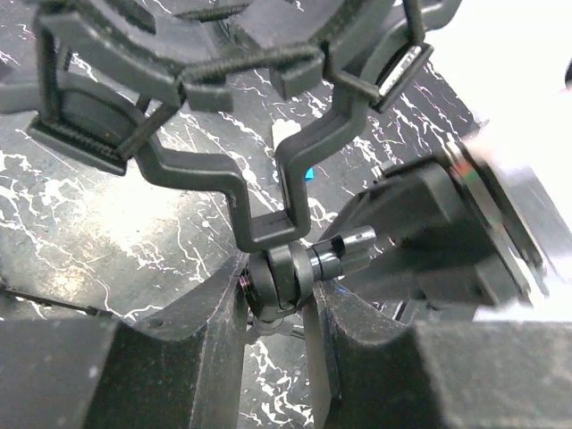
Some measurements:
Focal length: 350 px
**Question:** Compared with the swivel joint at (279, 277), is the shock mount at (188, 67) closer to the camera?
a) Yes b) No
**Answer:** a

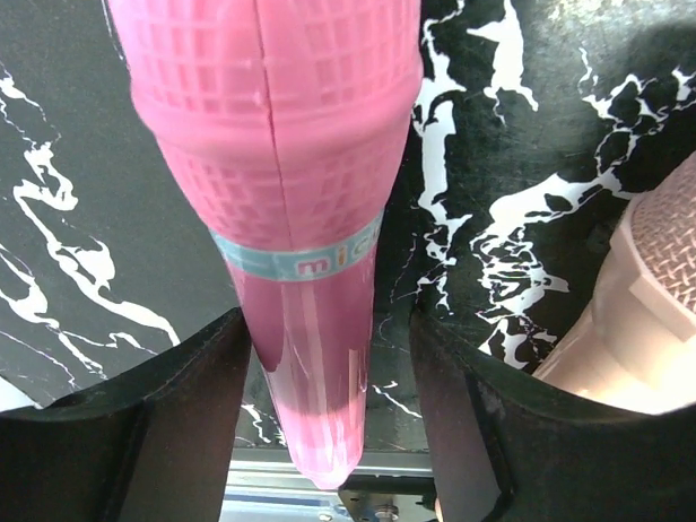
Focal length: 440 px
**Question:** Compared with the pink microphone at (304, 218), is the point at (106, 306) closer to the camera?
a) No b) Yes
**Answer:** a

